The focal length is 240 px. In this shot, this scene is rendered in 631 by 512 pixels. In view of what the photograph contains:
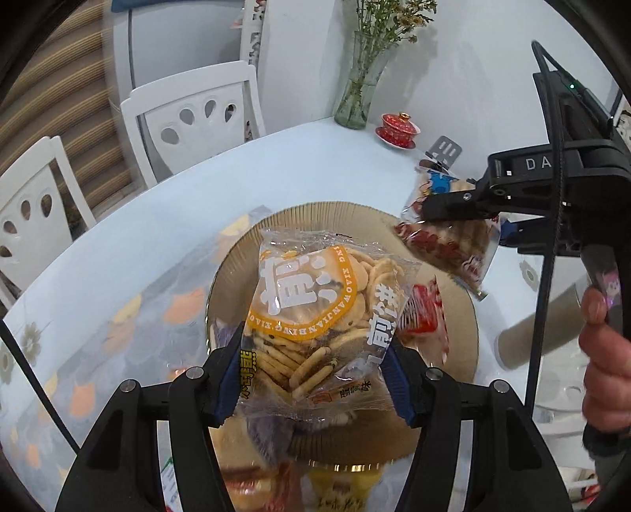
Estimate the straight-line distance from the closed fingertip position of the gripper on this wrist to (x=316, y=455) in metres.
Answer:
0.102

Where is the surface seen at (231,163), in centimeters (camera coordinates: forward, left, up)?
(42.7, 15.8, 19.6)

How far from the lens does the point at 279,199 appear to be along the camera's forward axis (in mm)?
385

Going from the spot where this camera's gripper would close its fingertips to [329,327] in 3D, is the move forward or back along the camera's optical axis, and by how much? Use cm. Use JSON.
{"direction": "back", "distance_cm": 3.7}

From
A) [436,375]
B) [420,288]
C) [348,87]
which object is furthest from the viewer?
[348,87]

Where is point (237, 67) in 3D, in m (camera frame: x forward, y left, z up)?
(0.439, 0.187, 0.492)

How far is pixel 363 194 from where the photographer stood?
43.2cm

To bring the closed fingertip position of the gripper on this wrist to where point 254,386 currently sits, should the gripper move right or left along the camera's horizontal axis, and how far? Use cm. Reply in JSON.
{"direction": "left", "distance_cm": 2.4}

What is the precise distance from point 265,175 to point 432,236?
0.357 meters

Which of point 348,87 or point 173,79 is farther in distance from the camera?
point 348,87

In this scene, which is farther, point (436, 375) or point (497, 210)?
point (497, 210)

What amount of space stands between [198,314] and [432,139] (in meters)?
0.700

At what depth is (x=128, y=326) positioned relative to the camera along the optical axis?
0.222 meters

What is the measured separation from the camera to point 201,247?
0.308m

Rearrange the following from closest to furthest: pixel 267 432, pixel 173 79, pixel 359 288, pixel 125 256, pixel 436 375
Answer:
pixel 436 375, pixel 359 288, pixel 267 432, pixel 125 256, pixel 173 79

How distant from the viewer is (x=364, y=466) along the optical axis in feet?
0.423

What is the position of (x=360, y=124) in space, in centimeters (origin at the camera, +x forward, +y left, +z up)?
(59.8, -13.7, 39.4)

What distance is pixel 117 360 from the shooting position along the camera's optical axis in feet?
0.635

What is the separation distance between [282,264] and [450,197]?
0.105 m

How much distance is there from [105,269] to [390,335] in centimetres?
37.3

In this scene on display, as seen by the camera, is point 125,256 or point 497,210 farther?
point 125,256

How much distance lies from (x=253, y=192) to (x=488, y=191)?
35.5 centimetres

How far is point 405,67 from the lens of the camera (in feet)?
1.558

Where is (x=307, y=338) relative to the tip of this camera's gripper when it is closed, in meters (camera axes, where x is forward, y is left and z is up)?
(-0.039, 0.002, 0.005)

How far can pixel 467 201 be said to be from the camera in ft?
0.376

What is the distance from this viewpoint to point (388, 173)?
49.4cm

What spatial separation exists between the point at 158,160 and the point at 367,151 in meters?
0.496
